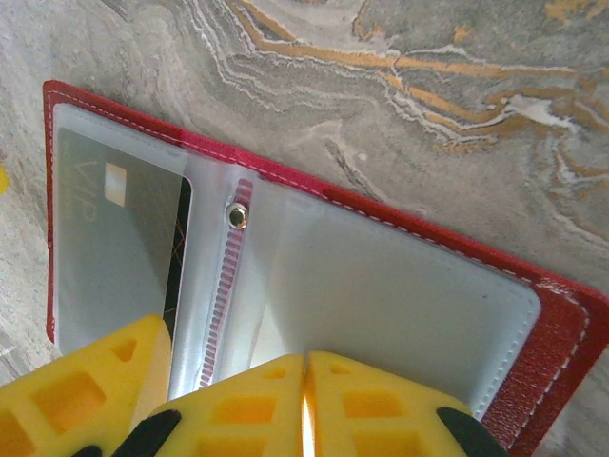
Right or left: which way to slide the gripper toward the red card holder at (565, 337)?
My answer: right.
